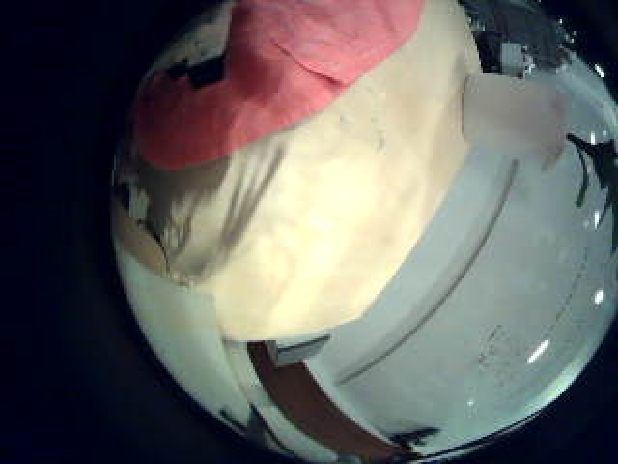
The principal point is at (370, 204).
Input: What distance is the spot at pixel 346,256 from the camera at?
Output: About 18.7 cm.
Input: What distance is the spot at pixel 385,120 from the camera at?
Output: About 13.4 cm.
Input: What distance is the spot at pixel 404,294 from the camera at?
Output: About 71.6 cm.
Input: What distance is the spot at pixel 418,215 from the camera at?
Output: About 27.5 cm.
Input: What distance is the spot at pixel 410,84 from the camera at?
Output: About 13.0 cm.
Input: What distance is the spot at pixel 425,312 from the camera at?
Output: About 62.2 cm.
